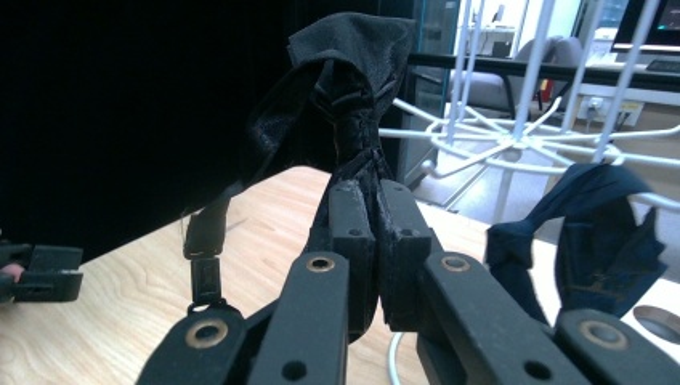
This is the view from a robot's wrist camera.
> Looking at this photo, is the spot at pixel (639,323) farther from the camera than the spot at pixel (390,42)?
Yep.
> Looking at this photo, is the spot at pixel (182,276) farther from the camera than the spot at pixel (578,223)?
Yep.
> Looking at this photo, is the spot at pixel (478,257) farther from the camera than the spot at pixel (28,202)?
Nope.
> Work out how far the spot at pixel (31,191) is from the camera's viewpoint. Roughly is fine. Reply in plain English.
The range from the camera to the spot at pixel (31,191) is 0.84 metres.
